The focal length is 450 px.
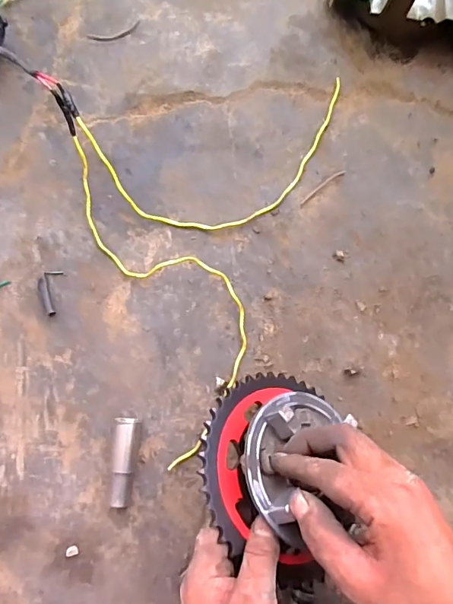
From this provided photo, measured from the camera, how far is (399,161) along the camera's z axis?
0.48 m

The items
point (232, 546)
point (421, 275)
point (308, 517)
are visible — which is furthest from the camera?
point (421, 275)

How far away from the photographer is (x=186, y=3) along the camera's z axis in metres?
0.51

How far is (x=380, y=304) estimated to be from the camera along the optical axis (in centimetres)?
46.0

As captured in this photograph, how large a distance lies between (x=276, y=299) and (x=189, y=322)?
92 mm

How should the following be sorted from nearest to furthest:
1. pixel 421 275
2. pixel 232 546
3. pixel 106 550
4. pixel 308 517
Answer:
1. pixel 308 517
2. pixel 232 546
3. pixel 106 550
4. pixel 421 275

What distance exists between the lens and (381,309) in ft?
1.51

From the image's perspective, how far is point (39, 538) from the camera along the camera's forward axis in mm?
416

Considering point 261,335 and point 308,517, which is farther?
point 261,335

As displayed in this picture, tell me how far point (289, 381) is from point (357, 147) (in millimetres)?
262

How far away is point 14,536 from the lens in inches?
16.34

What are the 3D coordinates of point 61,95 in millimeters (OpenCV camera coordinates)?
(-157, -196, 424)

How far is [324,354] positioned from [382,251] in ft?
0.41

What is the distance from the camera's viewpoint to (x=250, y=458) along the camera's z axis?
0.34 m

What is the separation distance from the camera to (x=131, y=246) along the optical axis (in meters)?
0.47

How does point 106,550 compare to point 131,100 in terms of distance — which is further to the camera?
point 131,100

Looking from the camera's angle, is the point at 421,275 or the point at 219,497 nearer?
the point at 219,497

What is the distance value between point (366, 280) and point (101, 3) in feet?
1.41

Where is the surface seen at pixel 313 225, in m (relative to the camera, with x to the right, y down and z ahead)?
(0.091, -0.080, 0.469)

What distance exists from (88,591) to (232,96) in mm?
514

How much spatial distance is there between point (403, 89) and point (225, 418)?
40.5 cm

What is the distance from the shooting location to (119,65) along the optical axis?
1.638 feet

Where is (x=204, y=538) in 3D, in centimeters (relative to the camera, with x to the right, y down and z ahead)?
(-1.7, 17.5, 33.0)
